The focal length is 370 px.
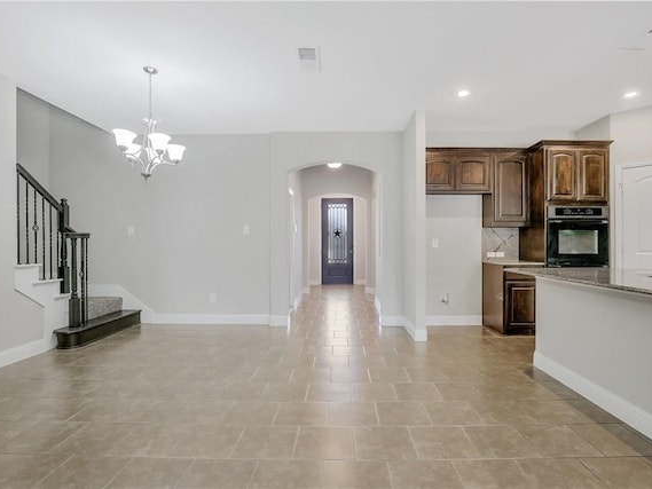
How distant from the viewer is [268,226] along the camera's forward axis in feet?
17.5

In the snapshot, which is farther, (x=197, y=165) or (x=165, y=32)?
(x=197, y=165)

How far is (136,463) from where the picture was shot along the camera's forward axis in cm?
195

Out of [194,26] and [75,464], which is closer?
[75,464]

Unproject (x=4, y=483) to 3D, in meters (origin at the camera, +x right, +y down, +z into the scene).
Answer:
(-1.55, 1.16, 1.80)

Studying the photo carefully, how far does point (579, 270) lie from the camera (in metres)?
3.16

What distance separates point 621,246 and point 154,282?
6322 millimetres

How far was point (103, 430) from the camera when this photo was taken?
7.56ft

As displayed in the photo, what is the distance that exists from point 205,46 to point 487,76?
2582mm

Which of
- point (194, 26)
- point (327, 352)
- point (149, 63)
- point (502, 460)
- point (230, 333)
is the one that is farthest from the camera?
point (230, 333)

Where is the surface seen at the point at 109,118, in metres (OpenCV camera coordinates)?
(-2.78, -1.62, 4.76)

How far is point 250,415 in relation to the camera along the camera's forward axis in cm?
249

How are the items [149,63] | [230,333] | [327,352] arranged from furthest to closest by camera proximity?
[230,333] → [327,352] → [149,63]

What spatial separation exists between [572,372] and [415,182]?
2.53m

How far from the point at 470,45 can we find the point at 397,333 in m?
3.30

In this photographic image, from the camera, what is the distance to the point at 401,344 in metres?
4.22

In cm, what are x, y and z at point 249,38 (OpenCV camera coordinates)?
(-60, -161, 287)

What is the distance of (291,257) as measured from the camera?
6.71m

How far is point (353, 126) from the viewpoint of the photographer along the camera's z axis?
4990mm

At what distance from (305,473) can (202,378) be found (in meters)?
1.66

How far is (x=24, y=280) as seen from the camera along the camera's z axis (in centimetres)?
377

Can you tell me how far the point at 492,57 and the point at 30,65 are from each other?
410cm

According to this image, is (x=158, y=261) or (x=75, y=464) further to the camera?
(x=158, y=261)
